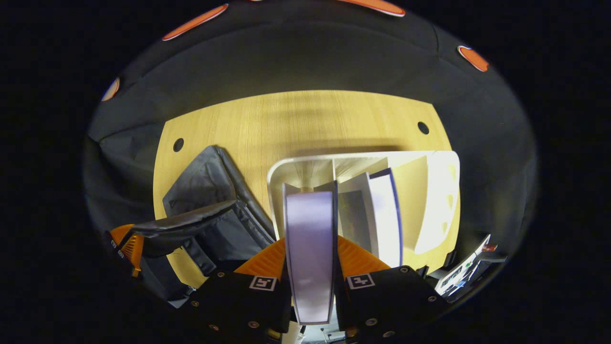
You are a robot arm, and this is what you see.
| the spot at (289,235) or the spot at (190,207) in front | spot at (289,235) |
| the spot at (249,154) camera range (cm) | 39 |
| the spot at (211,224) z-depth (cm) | 32 |
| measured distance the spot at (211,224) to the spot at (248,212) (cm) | 13 |
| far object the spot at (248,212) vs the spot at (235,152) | spot at (235,152) |
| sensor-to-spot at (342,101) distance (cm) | 41 |
